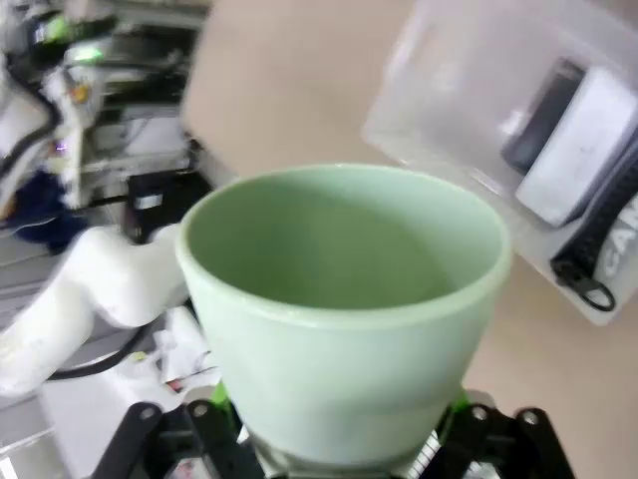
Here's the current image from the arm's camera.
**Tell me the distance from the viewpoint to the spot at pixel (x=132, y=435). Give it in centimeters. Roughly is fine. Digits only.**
9

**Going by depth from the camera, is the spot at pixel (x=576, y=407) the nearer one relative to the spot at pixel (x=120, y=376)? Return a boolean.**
true

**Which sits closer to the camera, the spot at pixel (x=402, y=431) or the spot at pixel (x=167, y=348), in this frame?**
spot at pixel (x=402, y=431)

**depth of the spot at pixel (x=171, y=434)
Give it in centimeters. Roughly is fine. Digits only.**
10

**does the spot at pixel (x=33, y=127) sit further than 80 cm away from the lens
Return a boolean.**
false

